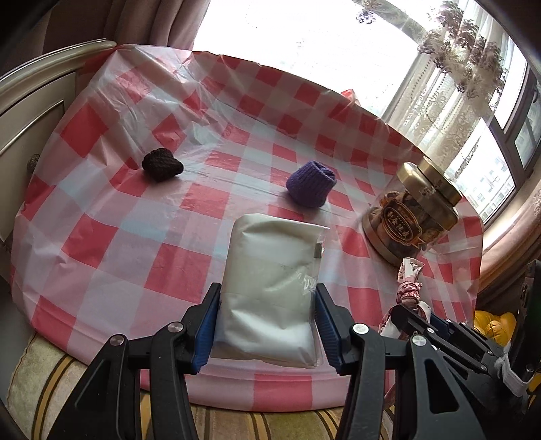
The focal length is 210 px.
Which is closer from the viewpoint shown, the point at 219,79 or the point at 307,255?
the point at 307,255

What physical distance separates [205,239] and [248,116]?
0.362 m

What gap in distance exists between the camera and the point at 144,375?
112mm

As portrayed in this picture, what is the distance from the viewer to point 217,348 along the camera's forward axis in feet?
0.290

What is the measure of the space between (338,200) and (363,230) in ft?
0.252

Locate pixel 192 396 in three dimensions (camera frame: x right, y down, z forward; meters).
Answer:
(-0.058, 0.129, 0.119)

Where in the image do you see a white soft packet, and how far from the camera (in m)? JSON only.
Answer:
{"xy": [274, 281], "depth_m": 0.101}

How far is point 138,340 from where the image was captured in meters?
0.070

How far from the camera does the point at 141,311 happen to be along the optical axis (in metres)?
0.150

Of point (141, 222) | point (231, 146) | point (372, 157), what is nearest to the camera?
point (141, 222)

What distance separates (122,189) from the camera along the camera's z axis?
0.222 metres

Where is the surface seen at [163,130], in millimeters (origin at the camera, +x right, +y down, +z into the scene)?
(-168, -168, 279)

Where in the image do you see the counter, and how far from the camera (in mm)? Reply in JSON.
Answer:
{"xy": [101, 237], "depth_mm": 174}

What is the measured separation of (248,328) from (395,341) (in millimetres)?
66

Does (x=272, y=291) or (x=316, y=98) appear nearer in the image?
(x=272, y=291)

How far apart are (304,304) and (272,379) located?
10.3cm

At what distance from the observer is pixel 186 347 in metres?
0.069

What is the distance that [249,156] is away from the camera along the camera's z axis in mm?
373

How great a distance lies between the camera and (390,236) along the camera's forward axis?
0.285m
